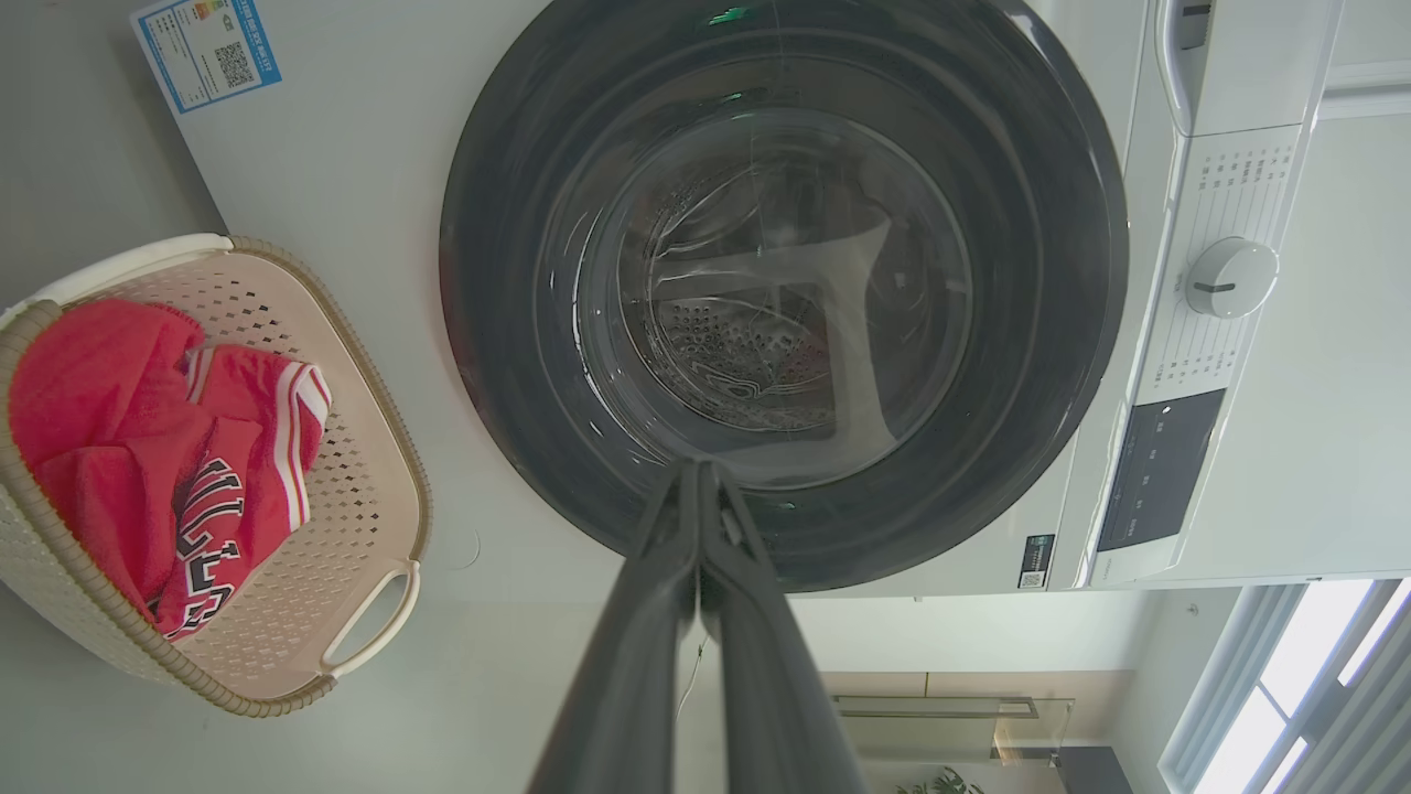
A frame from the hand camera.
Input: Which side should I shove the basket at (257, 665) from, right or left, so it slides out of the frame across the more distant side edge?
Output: left
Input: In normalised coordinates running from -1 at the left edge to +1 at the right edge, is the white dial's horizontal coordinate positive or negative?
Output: positive
